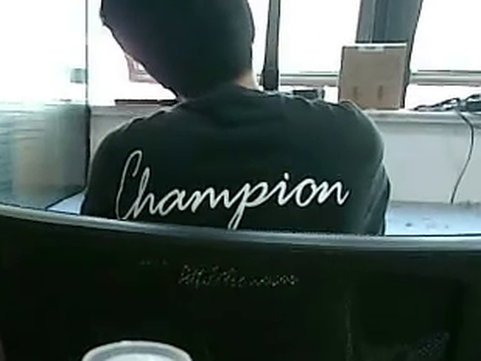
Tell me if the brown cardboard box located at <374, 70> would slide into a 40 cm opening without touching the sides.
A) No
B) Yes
B
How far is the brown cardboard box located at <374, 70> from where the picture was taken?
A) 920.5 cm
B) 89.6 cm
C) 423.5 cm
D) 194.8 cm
D
